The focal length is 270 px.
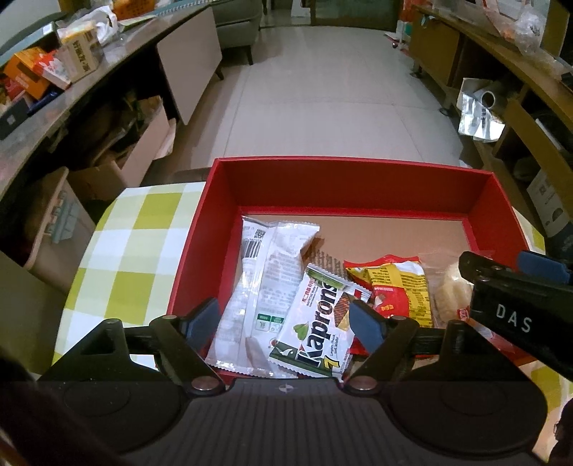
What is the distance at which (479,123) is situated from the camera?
0.562m

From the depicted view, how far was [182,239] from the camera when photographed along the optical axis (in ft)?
0.901

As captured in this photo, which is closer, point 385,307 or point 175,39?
point 385,307

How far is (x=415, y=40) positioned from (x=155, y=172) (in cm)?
123.1

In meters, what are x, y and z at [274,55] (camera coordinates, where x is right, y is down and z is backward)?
(-0.061, -1.039, -1.229)

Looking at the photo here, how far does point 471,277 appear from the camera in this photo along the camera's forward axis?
146 millimetres

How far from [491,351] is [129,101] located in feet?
2.450

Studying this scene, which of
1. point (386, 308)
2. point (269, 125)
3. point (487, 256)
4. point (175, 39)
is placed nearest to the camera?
point (386, 308)

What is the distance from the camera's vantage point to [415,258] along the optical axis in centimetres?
23.6

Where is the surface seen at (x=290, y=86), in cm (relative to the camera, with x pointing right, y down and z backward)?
(1.8, -64.8, -98.5)

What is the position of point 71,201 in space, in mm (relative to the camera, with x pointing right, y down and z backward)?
(-362, -68, -341)

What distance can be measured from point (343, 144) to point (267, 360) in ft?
2.339

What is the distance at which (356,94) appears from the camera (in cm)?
93.1

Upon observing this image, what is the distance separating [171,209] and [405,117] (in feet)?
2.925

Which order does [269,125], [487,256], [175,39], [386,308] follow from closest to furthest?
[386,308]
[487,256]
[175,39]
[269,125]

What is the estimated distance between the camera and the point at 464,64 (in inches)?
25.09

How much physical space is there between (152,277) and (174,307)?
11.3 centimetres

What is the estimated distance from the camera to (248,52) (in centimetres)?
111.0

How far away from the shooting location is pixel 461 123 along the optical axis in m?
0.599

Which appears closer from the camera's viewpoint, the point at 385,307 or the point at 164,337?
the point at 164,337

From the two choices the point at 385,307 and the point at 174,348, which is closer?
the point at 174,348

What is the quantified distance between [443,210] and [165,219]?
318mm

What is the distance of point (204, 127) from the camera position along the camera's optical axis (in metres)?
0.857
